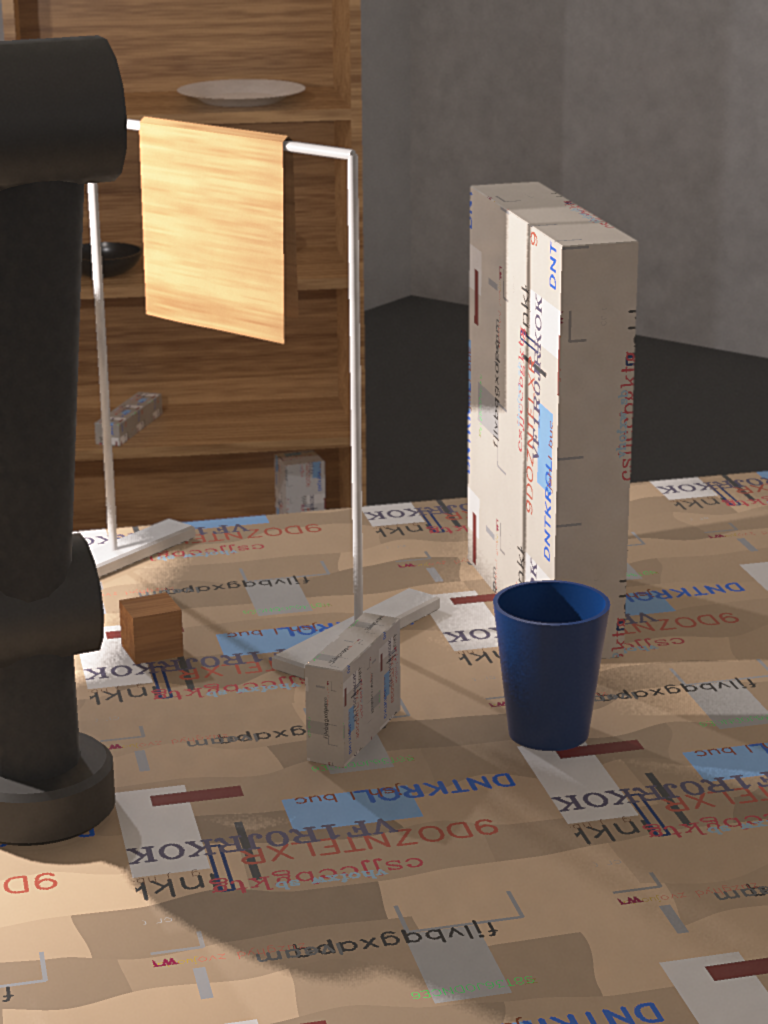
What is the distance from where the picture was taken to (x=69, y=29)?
3.395m

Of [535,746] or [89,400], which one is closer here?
[535,746]

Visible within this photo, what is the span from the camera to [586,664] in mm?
1325

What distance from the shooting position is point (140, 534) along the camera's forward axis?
66.65 inches

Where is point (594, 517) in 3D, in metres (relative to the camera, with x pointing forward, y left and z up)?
(1.442, -0.147, -0.004)

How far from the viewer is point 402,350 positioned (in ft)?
16.472

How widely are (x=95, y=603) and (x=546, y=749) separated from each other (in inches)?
12.76

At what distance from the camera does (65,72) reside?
1.012 m

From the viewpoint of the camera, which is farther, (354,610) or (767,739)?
(354,610)

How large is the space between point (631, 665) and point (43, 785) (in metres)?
0.453

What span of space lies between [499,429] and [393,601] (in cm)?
15.2

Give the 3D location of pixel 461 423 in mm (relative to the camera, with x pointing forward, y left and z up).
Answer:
(4472, -168, 192)

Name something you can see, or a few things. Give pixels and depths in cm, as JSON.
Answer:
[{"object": "box", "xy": [352, 689], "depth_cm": 132.1}]

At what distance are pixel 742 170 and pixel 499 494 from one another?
3.451 meters

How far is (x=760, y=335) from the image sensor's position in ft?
16.177

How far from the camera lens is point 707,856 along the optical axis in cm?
121.7

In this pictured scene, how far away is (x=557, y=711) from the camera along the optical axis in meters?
1.333

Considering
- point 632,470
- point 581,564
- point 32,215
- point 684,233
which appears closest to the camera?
point 32,215
